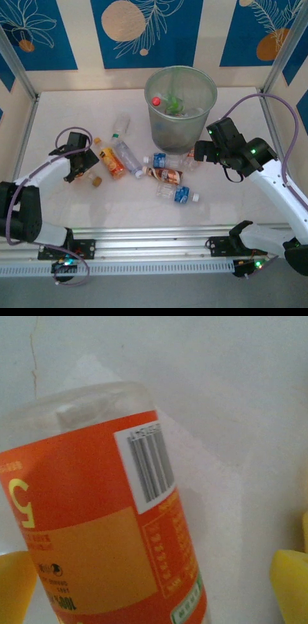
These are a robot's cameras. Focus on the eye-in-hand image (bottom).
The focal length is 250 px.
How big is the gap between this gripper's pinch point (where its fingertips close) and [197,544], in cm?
4.9

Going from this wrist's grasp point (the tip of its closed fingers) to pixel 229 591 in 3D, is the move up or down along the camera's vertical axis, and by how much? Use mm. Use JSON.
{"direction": "down", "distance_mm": 33}

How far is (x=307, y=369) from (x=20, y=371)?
15.1 centimetres

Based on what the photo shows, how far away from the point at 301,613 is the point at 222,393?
0.335ft

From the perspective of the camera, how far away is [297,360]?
0.459 feet

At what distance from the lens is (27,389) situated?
117mm

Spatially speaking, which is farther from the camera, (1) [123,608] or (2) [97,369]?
(2) [97,369]

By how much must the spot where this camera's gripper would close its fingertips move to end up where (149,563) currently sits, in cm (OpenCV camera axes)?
(-0.1, -0.7, -2.0)

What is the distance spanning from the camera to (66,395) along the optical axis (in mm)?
120

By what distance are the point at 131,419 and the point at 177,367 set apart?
6.9 cm

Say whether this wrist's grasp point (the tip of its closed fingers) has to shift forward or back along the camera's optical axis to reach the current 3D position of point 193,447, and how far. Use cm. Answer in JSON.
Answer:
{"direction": "forward", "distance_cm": 3.9}

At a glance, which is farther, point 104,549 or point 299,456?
point 299,456

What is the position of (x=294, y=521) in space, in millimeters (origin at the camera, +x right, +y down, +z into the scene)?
(80, 30, 145)

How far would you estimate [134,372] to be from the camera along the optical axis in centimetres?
12.5

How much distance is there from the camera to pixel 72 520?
0.068 m

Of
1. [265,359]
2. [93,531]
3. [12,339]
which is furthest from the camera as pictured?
[265,359]

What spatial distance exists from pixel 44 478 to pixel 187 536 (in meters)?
0.050

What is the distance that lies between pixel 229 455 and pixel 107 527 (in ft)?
0.293

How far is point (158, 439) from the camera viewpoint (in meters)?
0.082

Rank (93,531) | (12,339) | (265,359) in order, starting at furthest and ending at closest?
(265,359)
(12,339)
(93,531)

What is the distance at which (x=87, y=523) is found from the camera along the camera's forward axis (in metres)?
0.068

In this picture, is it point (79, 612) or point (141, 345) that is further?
point (141, 345)

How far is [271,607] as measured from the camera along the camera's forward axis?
14.6cm

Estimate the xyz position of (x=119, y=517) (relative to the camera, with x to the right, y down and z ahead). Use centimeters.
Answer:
(-1.0, 1.3, 7.0)

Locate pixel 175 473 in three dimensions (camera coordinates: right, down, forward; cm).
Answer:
(1.1, 0.1, 13.2)

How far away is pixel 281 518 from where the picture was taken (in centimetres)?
14.4

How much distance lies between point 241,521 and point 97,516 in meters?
0.097
